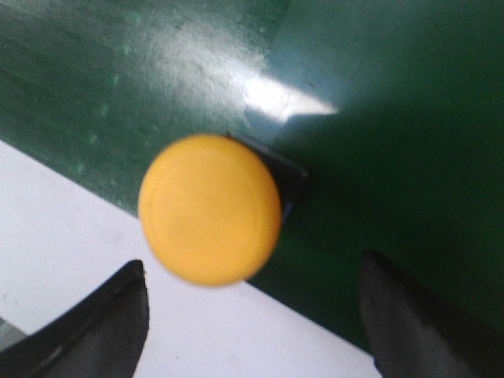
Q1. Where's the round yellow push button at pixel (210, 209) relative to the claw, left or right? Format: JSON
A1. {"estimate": "left"}

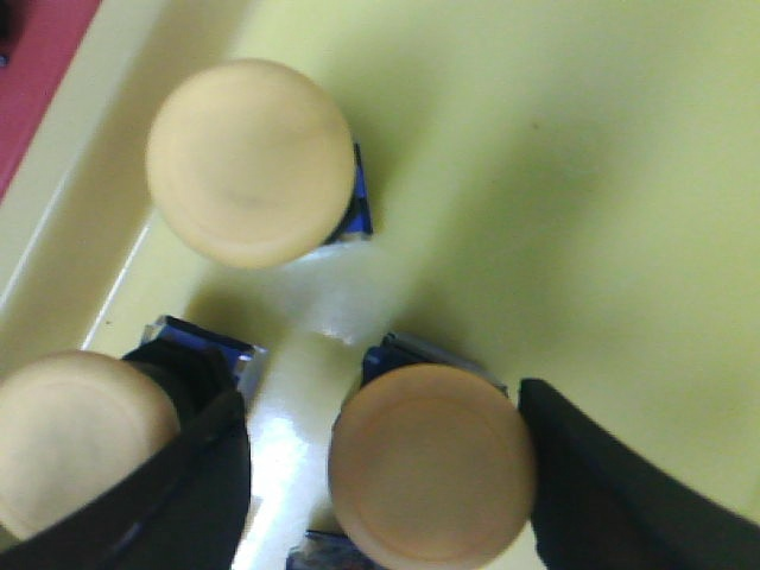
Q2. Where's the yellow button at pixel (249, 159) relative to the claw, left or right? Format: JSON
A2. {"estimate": "left"}

